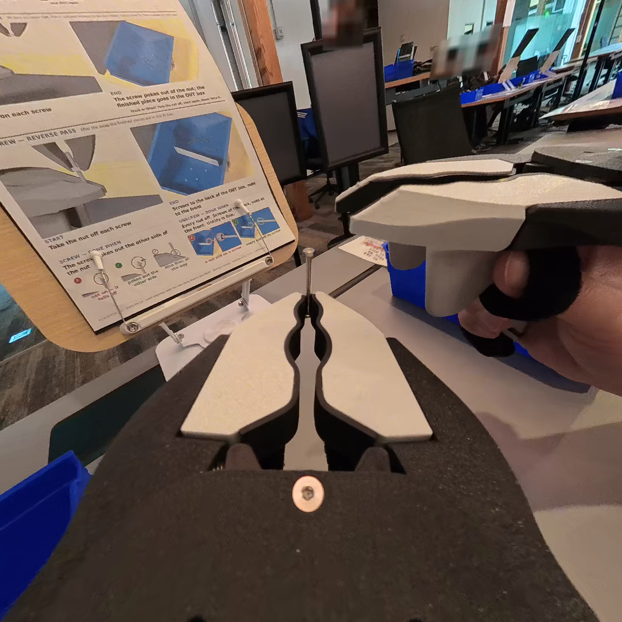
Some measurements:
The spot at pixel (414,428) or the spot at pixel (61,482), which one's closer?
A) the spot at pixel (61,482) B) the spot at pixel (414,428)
B) the spot at pixel (414,428)
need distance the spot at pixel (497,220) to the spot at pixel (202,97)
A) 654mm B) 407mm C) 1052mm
B) 407mm
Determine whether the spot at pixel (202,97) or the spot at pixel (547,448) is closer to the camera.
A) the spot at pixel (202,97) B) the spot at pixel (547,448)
B) the spot at pixel (547,448)
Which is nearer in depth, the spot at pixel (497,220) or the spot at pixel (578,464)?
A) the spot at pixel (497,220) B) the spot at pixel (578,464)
A) the spot at pixel (497,220)
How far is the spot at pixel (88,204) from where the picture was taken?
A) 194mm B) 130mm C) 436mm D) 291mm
D) 291mm
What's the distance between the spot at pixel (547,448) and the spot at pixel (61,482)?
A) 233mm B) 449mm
B) 449mm
